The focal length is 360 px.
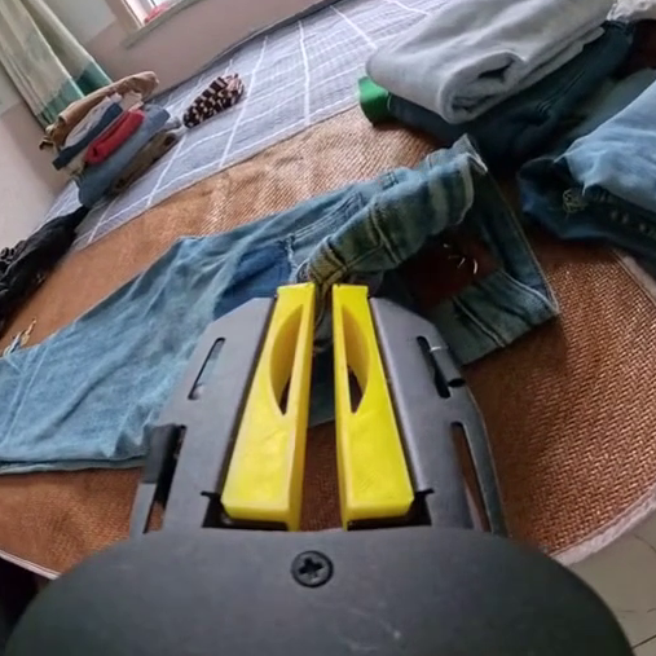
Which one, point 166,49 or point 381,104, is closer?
point 381,104

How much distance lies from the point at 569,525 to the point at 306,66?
64.43 inches

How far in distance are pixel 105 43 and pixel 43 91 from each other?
65.0cm

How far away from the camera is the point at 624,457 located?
241 millimetres

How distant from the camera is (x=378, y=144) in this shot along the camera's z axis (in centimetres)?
66.9

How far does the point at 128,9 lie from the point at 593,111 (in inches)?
132.68

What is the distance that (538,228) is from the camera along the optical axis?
0.393 meters

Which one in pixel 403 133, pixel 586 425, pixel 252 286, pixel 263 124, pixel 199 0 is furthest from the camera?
pixel 199 0

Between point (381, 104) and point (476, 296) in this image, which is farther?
point (381, 104)

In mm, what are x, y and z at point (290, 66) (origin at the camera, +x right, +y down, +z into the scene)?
(-179, -1163, 1379)

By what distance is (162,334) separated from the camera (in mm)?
578

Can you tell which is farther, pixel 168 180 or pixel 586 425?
pixel 168 180

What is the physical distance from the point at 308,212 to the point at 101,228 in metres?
1.002

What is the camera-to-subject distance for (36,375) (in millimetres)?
702

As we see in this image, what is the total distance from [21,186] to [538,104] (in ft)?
10.682

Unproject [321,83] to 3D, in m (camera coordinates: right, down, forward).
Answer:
(-0.028, -0.806, 1.047)

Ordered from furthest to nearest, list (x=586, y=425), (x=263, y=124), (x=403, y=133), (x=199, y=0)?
(x=199, y=0)
(x=263, y=124)
(x=403, y=133)
(x=586, y=425)

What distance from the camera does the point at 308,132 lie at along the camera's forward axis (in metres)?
0.845

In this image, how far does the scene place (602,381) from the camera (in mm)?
285

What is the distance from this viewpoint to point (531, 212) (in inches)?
14.86

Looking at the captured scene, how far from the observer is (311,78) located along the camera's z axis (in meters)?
1.141

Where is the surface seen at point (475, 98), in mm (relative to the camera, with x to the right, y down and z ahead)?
(205, -317, 422)

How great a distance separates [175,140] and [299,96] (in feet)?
2.110
